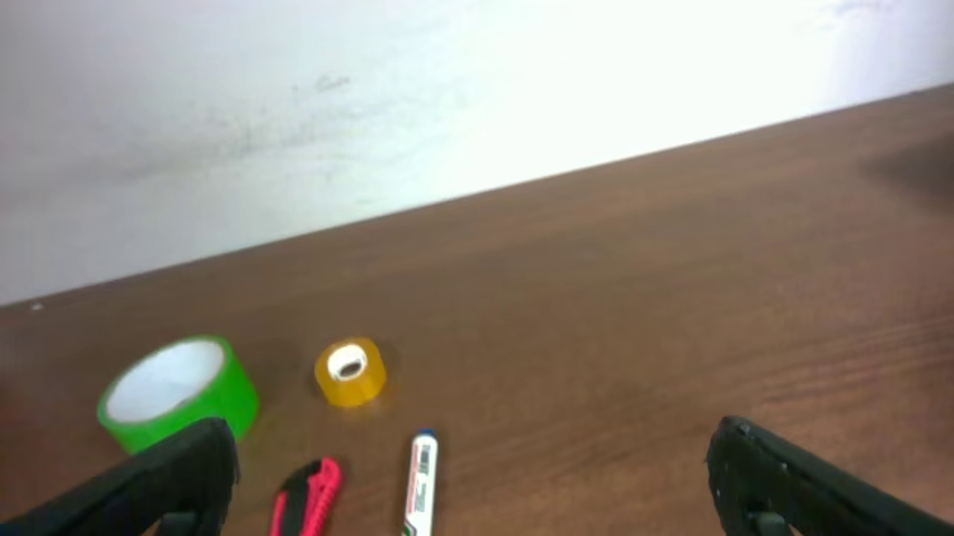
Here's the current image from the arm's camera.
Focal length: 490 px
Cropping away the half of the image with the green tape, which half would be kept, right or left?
right
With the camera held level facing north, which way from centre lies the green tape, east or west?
west
